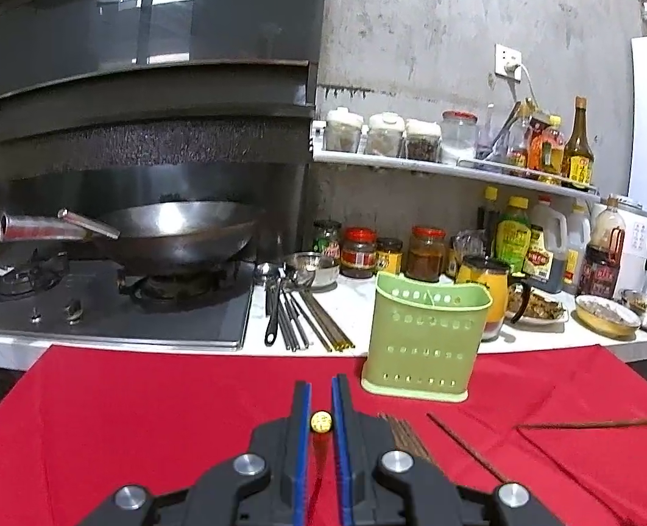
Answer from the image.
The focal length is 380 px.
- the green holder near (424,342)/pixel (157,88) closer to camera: green holder near (424,342)
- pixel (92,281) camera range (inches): 28
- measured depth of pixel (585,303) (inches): 28
